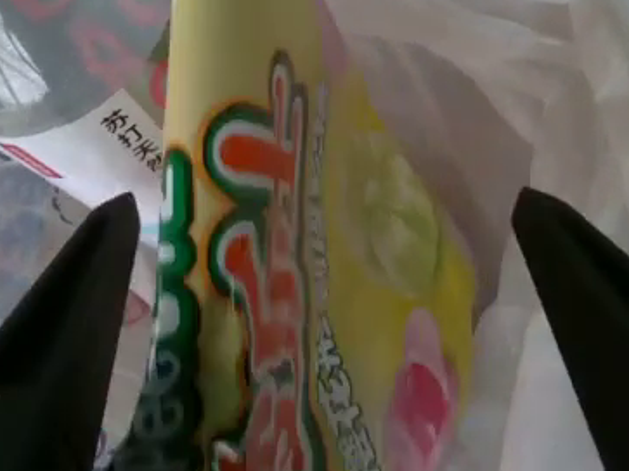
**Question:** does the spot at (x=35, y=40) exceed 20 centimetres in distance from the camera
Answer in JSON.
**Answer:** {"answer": false}

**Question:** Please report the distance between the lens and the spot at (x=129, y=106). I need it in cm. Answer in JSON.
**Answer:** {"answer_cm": 10.8}

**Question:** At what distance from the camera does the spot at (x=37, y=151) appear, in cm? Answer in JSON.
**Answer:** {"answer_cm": 11.2}

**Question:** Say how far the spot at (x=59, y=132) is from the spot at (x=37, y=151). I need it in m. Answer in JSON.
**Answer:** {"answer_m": 0.008}

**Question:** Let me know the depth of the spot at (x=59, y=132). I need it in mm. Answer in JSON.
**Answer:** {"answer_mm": 108}

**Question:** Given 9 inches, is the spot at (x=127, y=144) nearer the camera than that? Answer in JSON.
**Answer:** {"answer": true}

